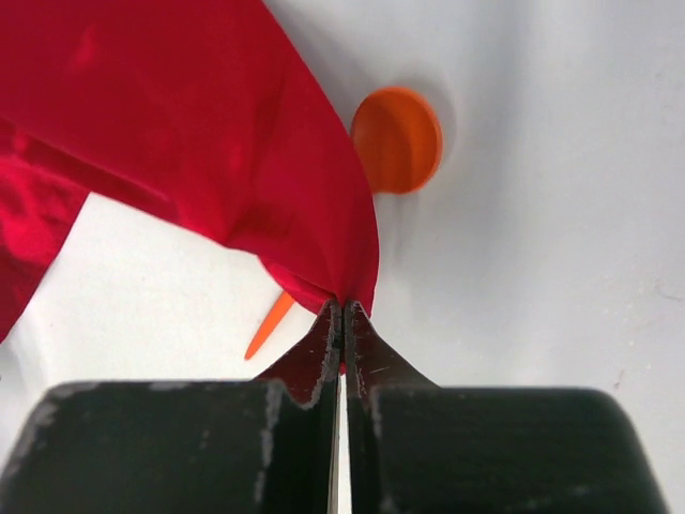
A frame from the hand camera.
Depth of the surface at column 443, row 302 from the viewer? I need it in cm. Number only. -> 18.7
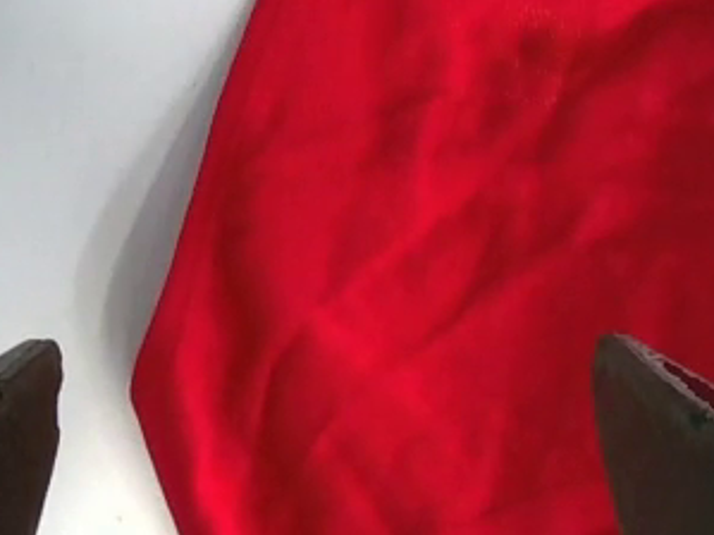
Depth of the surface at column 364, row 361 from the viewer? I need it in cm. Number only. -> 25.8
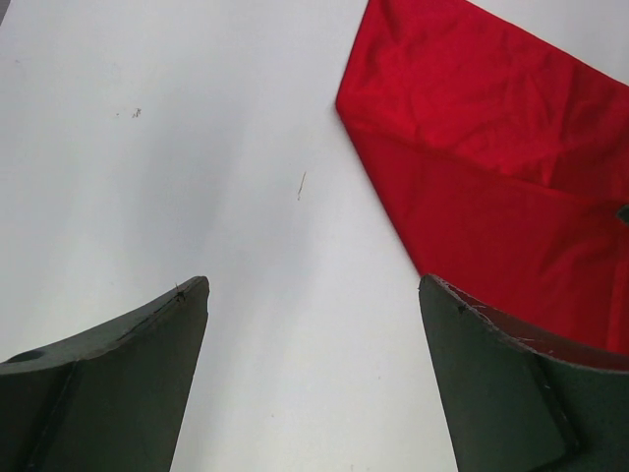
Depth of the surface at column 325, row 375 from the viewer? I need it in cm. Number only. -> 32.6
